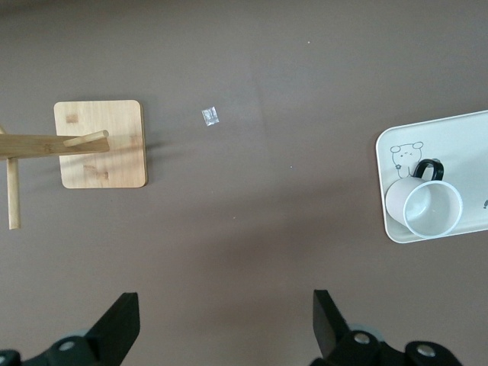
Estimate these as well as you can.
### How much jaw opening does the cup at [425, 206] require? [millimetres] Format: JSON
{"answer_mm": 94}

